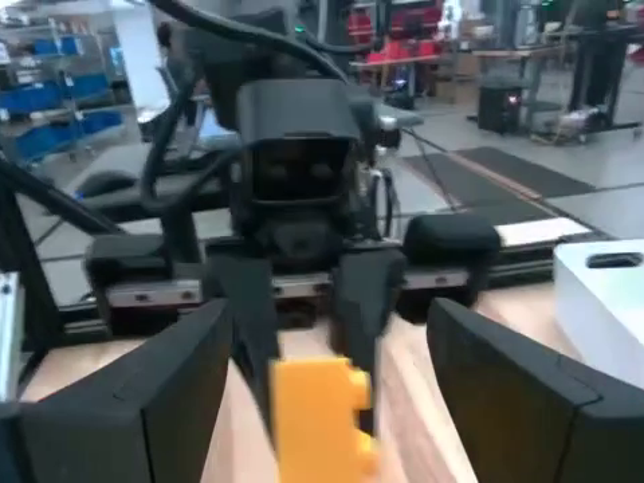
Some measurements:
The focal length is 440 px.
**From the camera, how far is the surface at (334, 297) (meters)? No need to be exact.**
0.20 m

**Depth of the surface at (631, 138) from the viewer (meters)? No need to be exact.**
4.59 m

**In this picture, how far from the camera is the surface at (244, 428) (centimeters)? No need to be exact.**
38 cm

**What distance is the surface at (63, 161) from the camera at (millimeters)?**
5382 mm

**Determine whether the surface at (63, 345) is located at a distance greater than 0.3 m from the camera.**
yes

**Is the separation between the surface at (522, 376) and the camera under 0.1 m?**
yes

